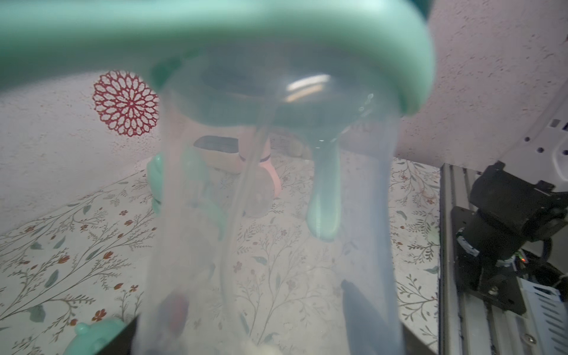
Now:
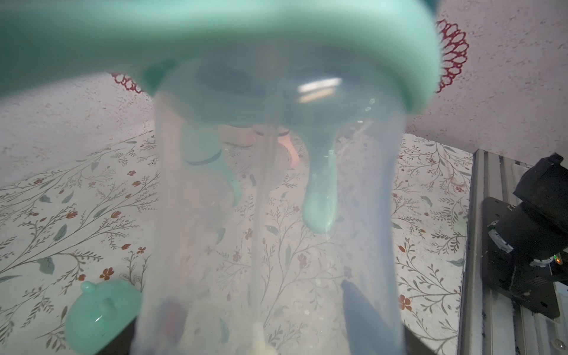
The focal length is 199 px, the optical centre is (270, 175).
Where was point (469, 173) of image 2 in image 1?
[437, 186]
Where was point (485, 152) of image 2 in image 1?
[450, 165]
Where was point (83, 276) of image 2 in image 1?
[75, 320]
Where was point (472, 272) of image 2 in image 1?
[446, 277]
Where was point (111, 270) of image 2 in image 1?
[103, 311]
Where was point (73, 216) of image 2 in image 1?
[65, 260]
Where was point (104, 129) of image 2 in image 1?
[97, 172]
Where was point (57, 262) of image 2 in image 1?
[48, 309]
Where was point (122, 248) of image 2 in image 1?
[114, 288]
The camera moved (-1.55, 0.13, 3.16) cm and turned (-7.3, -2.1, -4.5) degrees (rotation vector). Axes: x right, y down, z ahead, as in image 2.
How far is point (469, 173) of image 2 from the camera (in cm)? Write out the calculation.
Same point in image 1: (437, 186)
Lens distortion: small
Without the rotation = (437, 186) rotated by (7.3, 2.1, 4.5) degrees = (449, 174)
Parallax in x = 449 - 469 = -20 px
Pixels from centre = 449 - 270 = 179 px
Depth = (focal length * move right - pixels from centre * move ahead) / parallax = (199 * (-1.55) - 179 * 3.16) / (-20) = (-308.45 - 565.64) / (-20) = -874.09 / (-20) = 43.7 cm
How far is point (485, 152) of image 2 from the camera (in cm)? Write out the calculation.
Same point in image 1: (450, 165)
Lens distortion: small
Without the rotation = (450, 165) rotated by (7.3, 2.1, 4.5) degrees = (467, 154)
Parallax in x = 467 - 485 = -18 px
Pixels from centre = 467 - 270 = 197 px
Depth = (focal length * move right - pixels from centre * move ahead) / parallax = (199 * (-1.55) - 197 * 3.16) / (-18) = (-308.45 - 622.52) / (-18) = -930.97 / (-18) = 51.7 cm
